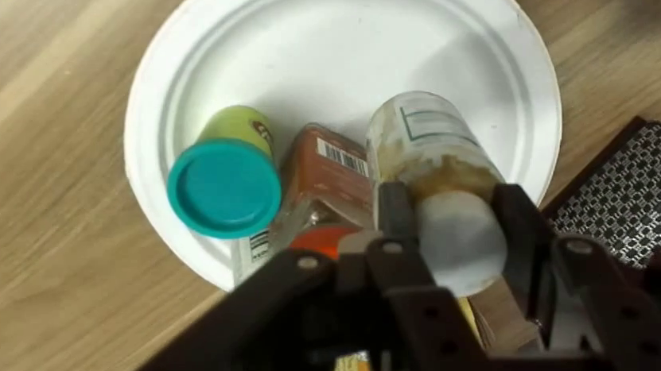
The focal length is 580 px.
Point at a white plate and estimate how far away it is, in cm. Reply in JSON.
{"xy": [346, 21], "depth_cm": 28.3}
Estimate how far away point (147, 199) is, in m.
0.30
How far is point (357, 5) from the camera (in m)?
0.28
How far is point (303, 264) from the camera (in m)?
0.12
